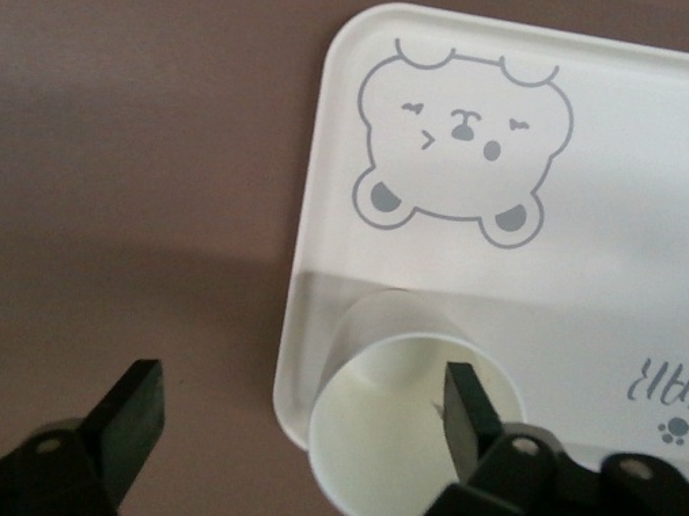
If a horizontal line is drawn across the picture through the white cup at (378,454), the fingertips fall above it.
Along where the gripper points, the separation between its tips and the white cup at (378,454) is 5 cm.
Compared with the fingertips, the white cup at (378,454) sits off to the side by 3 cm right.
